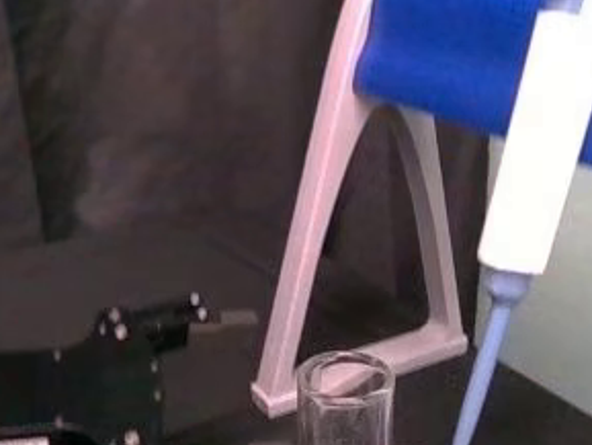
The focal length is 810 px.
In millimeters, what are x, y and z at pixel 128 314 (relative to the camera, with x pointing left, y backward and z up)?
(80, -380, -44)

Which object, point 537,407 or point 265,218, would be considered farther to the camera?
point 265,218

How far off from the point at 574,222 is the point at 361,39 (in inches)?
19.72

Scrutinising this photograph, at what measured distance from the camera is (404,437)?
0.504 meters

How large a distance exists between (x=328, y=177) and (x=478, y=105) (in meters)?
0.118

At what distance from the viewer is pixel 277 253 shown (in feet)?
2.472

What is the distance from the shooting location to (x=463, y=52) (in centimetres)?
39.5

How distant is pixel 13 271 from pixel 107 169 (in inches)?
5.50

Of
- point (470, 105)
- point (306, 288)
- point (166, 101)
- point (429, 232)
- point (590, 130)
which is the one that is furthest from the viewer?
point (166, 101)

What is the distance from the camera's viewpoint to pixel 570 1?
1.004 feet

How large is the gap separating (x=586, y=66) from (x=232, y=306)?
1.327 ft

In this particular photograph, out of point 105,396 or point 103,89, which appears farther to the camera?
point 103,89

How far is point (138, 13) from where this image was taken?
0.746m

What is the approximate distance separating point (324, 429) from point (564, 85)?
214mm

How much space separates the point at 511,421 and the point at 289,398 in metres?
0.143

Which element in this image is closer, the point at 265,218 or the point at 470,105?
the point at 470,105

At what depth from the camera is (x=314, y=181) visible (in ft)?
1.585

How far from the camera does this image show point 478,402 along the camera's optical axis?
358 millimetres

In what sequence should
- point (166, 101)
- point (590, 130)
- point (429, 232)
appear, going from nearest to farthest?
1. point (590, 130)
2. point (429, 232)
3. point (166, 101)

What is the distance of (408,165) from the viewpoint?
524 millimetres

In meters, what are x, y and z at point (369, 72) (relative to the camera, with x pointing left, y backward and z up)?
(-0.041, -0.453, 0.084)

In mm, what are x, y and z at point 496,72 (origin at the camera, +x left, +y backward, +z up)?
(-93, -376, 69)

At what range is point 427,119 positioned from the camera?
1.635ft
